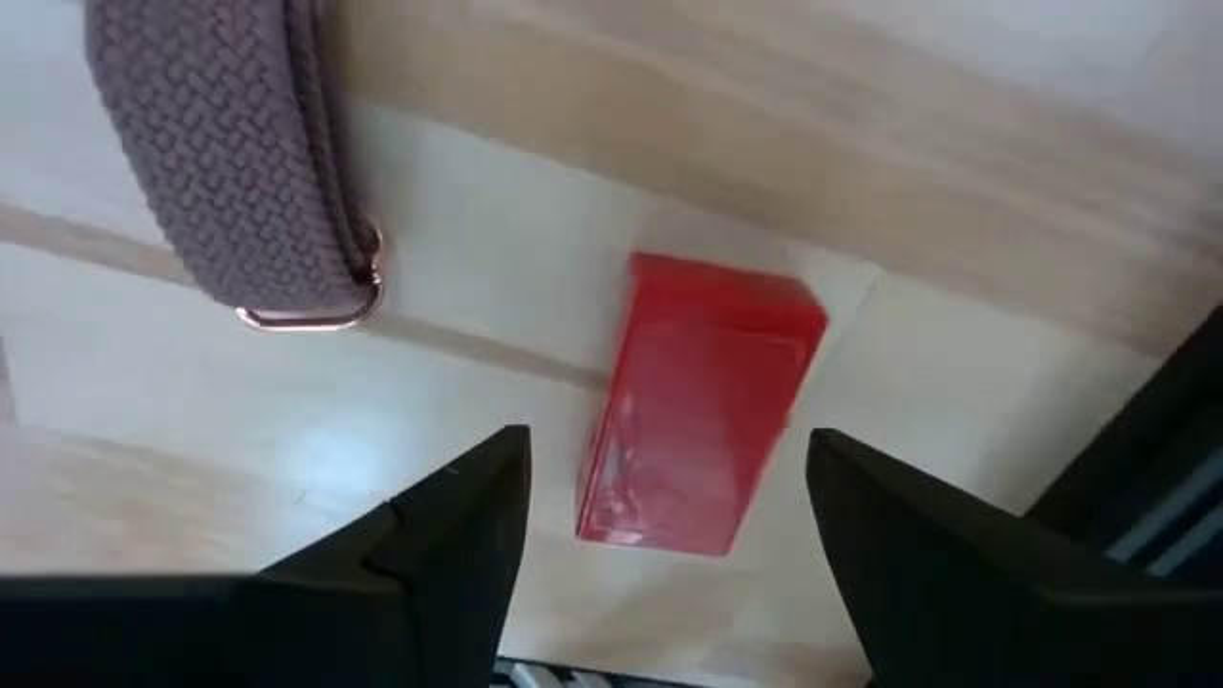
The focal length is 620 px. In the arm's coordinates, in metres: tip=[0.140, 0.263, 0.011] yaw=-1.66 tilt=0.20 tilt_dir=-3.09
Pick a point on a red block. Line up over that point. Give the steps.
Red block: at (723, 325)
Where the gripper would land: (669, 423)
Gap right in the image ≈ 0.008 m
Gap up in the image ≈ 0.020 m
Image right, in the arm's axes = (cos(yaw), sin(yaw)) = (cos(-1.66), sin(-1.66)) = (-0.089, -0.996)
Image up, in the arm's axes = (-sin(yaw), cos(yaw)) = (0.996, -0.089)
Move = gap right × image right + gap up × image up = 0.008 × (-0.089, -0.996) + 0.020 × (0.996, -0.089) = (0.019, -0.010) m
New position = tip + move = (0.140, 0.263) + (0.019, -0.010) = (0.159, 0.253) m
Distance to move = √(0.019² + (-0.010)²) = 0.021 m
Lined up to begin with (within 0.02 m)? 0.021 ≥ 0.02, so no
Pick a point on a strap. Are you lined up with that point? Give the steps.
Strap: at (211, 75)
Where the gripper would land: (669, 423)
Gap right in the image ≈ -0.061 m
Gap up in the image ≈ 0.062 m
Image right, in the arm's axes = (cos(yaw), sin(yaw)) = (cos(-1.66), sin(-1.66)) = (-0.089, -0.996)
Image up, in the arm's axes = (-sin(yaw), cos(yaw)) = (0.996, -0.089)
Move = gap right × image right + gap up × image up = -0.061 × (-0.089, -0.996) + 0.062 × (0.996, -0.089) = (0.067, 0.055) m
New position = tip + move = (0.140, 0.263) + (0.067, 0.055) = (0.207, 0.318) m
Distance to move = √(0.067² + 0.055²) = 0.087 m
Lined up (within 0.02 m)? 0.087 ≥ 0.02, so no
